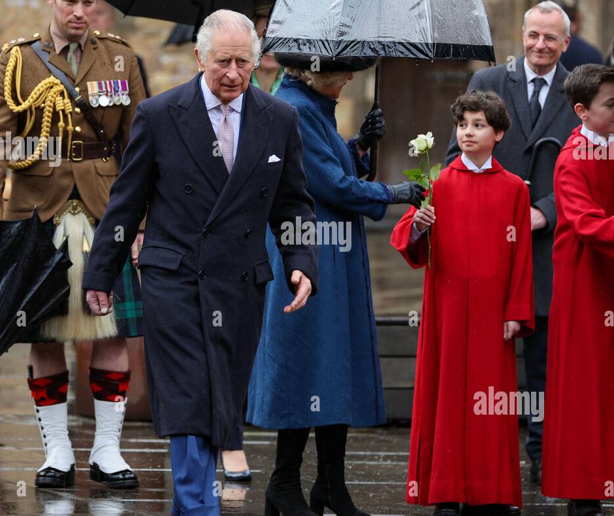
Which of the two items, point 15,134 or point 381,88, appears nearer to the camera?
point 15,134

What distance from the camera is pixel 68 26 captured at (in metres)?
14.7

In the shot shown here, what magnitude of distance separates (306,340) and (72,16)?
8.10 ft

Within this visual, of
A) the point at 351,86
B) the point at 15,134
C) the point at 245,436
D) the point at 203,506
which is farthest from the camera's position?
the point at 351,86

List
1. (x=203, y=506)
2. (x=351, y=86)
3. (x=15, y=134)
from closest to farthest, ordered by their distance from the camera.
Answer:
(x=203, y=506), (x=15, y=134), (x=351, y=86)

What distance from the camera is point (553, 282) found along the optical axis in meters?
14.2

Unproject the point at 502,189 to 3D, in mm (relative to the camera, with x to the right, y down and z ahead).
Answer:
(799, -280, 13389)

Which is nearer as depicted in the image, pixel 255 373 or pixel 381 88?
pixel 255 373

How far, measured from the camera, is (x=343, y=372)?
42.6 feet

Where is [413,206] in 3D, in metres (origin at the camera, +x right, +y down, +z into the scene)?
(0.44, -0.21, 13.45)

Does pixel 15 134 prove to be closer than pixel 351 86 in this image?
Yes

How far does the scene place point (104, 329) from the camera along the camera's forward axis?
14518 mm

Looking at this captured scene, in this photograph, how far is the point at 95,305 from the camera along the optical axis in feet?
38.7

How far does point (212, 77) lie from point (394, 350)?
7.09 metres

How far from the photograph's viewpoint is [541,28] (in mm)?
15687

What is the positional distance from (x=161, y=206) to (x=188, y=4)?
4836 millimetres

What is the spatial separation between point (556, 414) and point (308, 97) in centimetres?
167

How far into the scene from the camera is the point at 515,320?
13.2 meters

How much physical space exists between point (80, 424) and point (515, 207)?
5.54 metres

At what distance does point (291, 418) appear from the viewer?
12.9 m

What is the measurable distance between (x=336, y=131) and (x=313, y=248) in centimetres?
106

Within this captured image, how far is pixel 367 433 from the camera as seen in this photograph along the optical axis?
18388mm

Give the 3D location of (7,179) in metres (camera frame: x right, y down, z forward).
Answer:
(-1.33, -0.35, 14.58)
